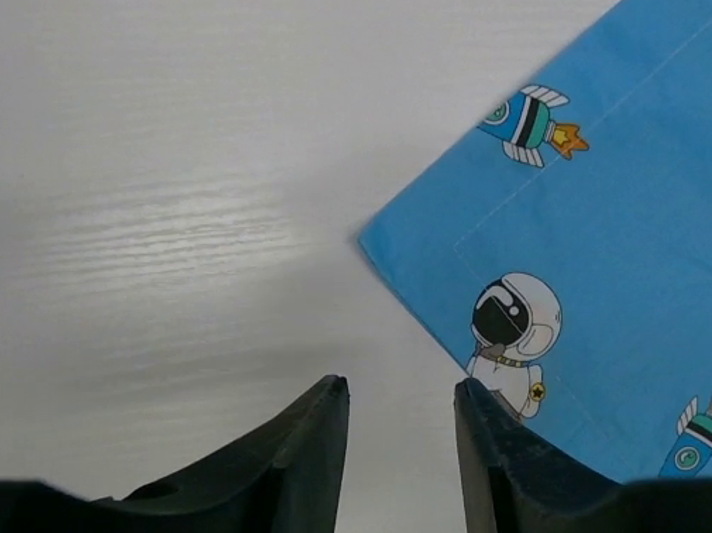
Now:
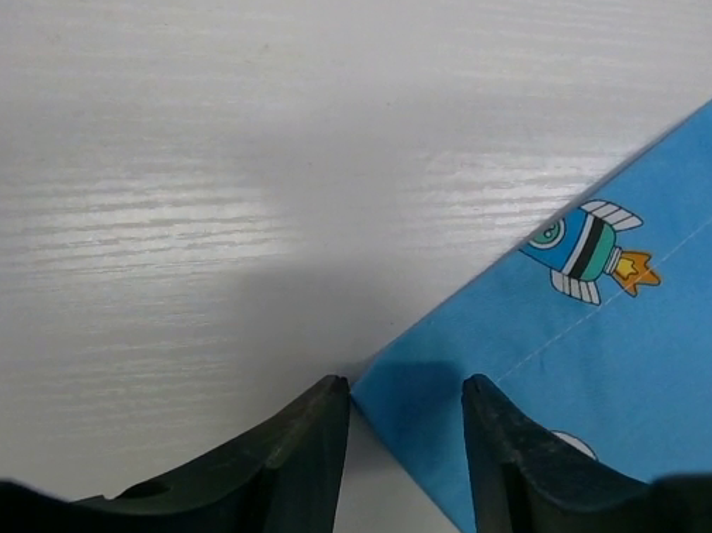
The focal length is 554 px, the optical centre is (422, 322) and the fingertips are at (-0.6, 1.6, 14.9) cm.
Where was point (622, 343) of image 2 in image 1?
[564, 197]
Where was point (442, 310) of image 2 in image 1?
[424, 177]
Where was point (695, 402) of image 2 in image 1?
[628, 244]
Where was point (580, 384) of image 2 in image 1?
[535, 232]
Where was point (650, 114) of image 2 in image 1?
[569, 20]
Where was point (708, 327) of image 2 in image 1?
[631, 183]
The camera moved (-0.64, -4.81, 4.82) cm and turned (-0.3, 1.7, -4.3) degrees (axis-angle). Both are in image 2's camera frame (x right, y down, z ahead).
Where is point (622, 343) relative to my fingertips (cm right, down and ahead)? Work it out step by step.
Same point in image 1: (564, 197)
Lens distortion: small
Without the rotation = (564, 197) rotated by (0.3, -1.7, 4.3) degrees = (556, 205)
Disparity in y = 205 - 343 = -138 px
Pixels from centre = 205 - 322 = -117 px
Depth = (focal length · move down - pixels from centre · move ahead) / disparity = (554 · (-4.81) - (-117) · 4.82) / (-138) = (-2664.74 - (-563.94)) / (-138) = -2100.8 / (-138) = 15.2 cm
Right of the camera = (x - centre x) · depth / focal length = (622 - 422) · 15.2 / 554 = 5.5 cm
Down from the camera = (y - centre y) · depth / focal length = (343 - 322) · 15.2 / 554 = 0.6 cm
Offset = (right, down, depth) - fingertips = (5.5, 0.6, 15.2) - (-0.6, 1.6, 14.9) = (6.1, -1.0, 0.3) cm
Between the fingers? no
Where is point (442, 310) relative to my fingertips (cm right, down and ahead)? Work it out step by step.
Same point in image 1: (424, 177)
Lens distortion: small
Without the rotation = (424, 177) rotated by (0.3, -1.7, 4.3) degrees = (419, 174)
Disparity in y = 174 - 310 = -136 px
Pixels from centre = 174 - 322 = -148 px
Depth = (focal length · move down - pixels from centre · move ahead) / disparity = (554 · (-4.81) - (-148) · 4.82) / (-136) = (-2664.74 - (-713.36)) / (-136) = -1951.38 / (-136) = 14.3 cm
Right of the camera = (x - centre x) · depth / focal length = (442 - 422) · 14.3 / 554 = 0.5 cm
Down from the camera = (y - centre y) · depth / focal length = (310 - 322) · 14.3 / 554 = -0.3 cm
Offset = (right, down, depth) - fingertips = (0.5, -0.3, 14.3) - (-0.6, 1.6, 14.9) = (1.1, -1.9, -0.6) cm
Between the fingers? maybe
